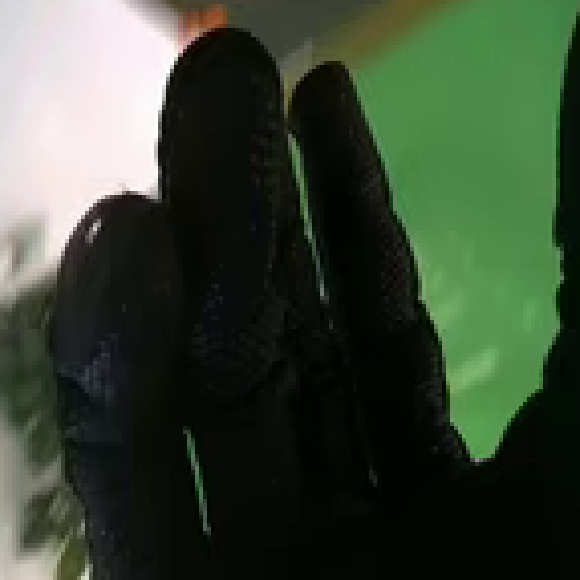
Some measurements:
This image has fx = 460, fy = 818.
Give the depth of the spot at pixel <139, 172> relative to the camera. Tell me briefly. Looks like 15.0 inches.
Hey, which is nearer the camera, the spot at pixel <38, 237> or the spot at pixel <62, 152>? Tell me briefly. It's the spot at pixel <62, 152>.
What's the camera depth reading for the spot at pixel <294, 2>? Tell me briefly. Estimated at 10.8 inches.
Which is nearer in depth, the spot at pixel <83, 135> or the spot at pixel <54, 115>? Tell me briefly. The spot at pixel <54, 115>, I think.
Could you estimate how far the spot at pixel <30, 26> is from the camera? Tell me briefly. That's 7.1 inches.
